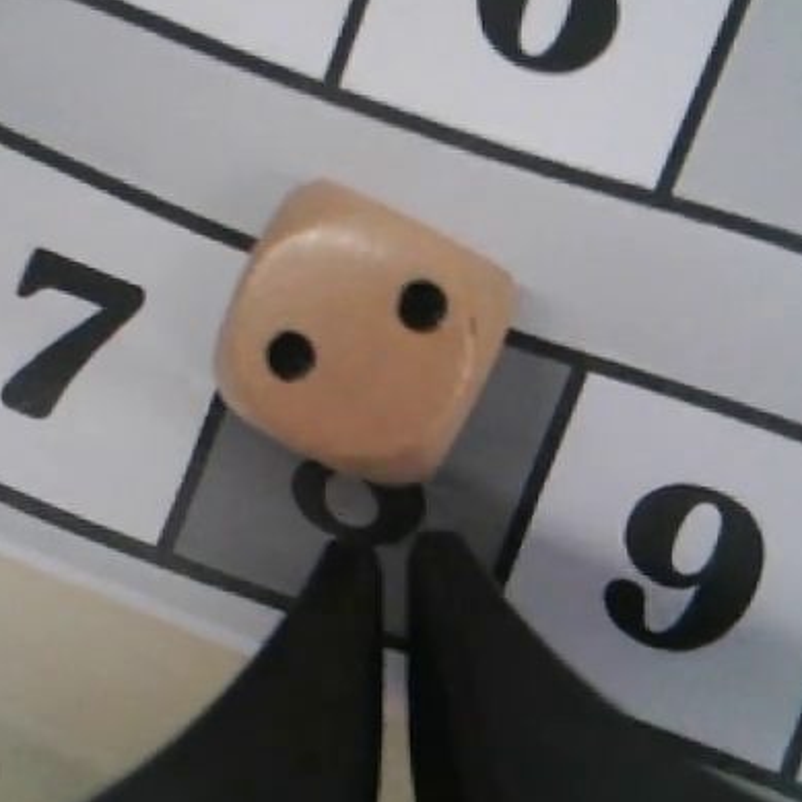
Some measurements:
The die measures 3.0 cm across.
